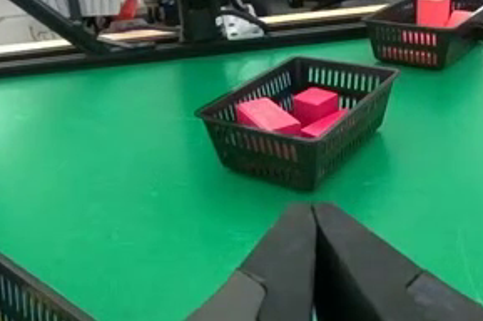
The small black tray located at (293,161) is roughly 17.1cm across.
In the real scene, the small black tray located at (293,161) and the red block located at (263,116) are separated by 5.0cm, point to point.
